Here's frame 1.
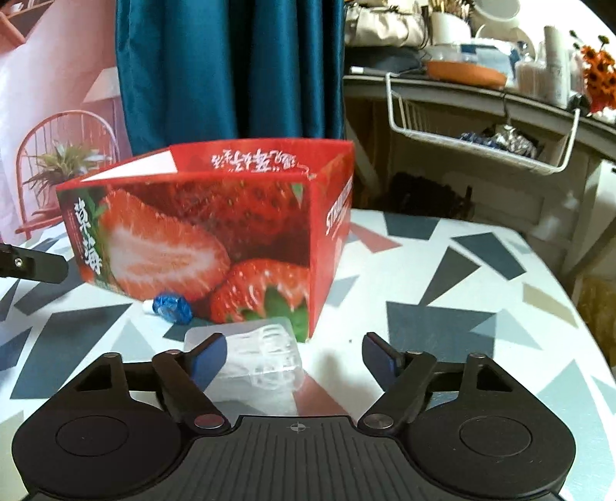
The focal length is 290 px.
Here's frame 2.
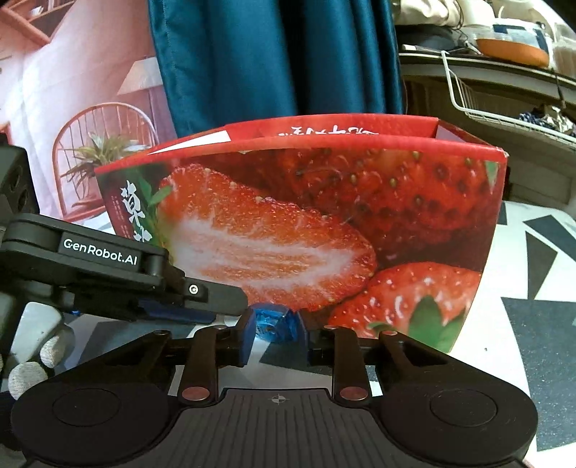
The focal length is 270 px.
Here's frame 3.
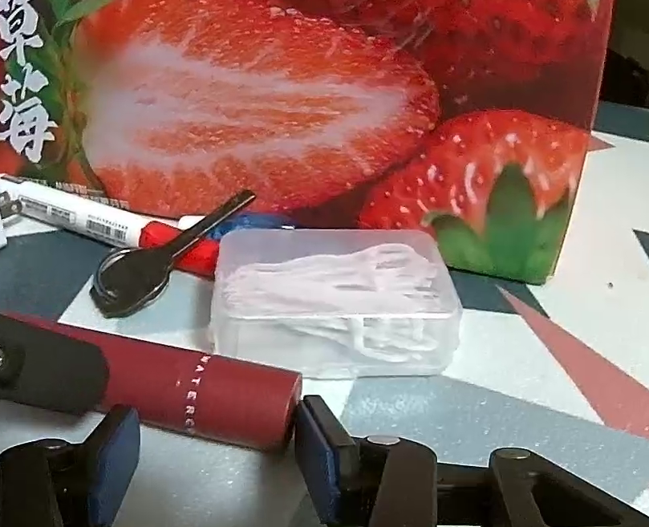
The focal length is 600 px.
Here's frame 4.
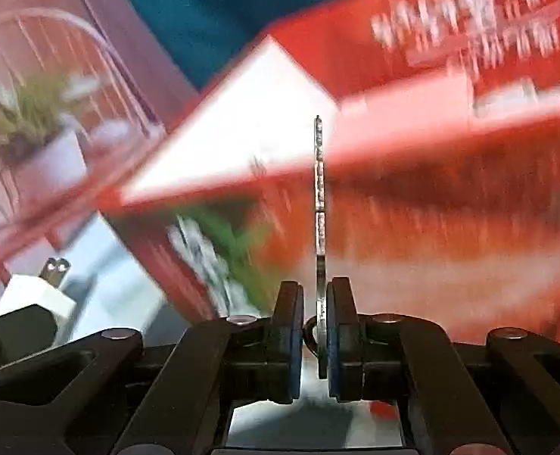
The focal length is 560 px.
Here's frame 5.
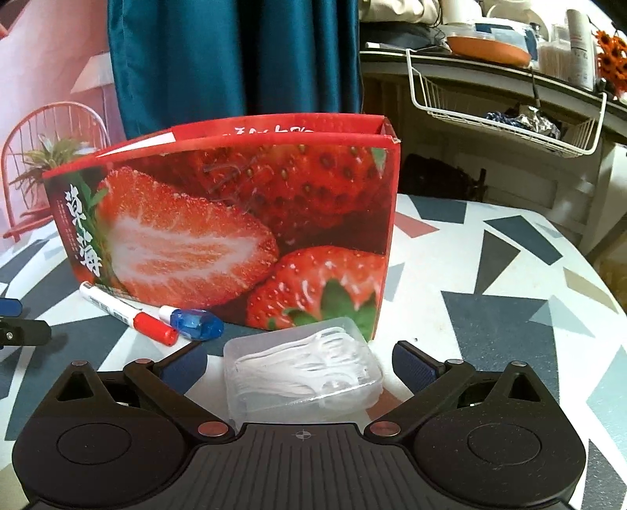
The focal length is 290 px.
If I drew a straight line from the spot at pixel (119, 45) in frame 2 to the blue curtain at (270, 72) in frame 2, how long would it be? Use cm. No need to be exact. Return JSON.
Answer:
{"answer_cm": 74}
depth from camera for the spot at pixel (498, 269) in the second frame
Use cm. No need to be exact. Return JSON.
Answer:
{"answer_cm": 20}
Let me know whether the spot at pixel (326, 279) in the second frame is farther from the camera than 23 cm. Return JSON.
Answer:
{"answer": false}
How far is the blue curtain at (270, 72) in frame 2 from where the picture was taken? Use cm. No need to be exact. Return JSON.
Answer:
{"answer_cm": 37}
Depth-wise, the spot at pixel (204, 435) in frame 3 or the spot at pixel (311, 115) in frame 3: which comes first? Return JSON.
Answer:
{"answer": "spot at pixel (204, 435) in frame 3"}
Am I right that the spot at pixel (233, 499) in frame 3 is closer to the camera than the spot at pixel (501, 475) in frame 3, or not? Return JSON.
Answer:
{"answer": false}
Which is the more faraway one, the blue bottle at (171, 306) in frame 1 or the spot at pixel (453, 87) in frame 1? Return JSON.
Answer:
{"answer": "spot at pixel (453, 87) in frame 1"}
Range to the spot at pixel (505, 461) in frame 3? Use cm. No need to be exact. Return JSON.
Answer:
{"answer_cm": 9}
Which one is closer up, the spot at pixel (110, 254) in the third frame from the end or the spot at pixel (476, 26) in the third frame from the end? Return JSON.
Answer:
{"answer": "spot at pixel (476, 26) in the third frame from the end"}
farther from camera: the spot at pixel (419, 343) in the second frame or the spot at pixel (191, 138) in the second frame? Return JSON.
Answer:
{"answer": "spot at pixel (191, 138) in the second frame"}
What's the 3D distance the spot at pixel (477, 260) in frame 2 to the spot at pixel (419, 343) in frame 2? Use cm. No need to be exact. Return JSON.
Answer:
{"answer_cm": 6}
